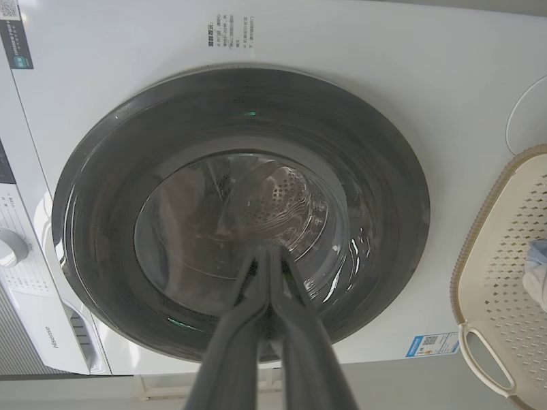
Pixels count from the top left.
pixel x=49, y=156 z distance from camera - 387 millimeters
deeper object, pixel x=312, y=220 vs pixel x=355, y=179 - Pixel x=312, y=220
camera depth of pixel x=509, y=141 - 447 millimeters
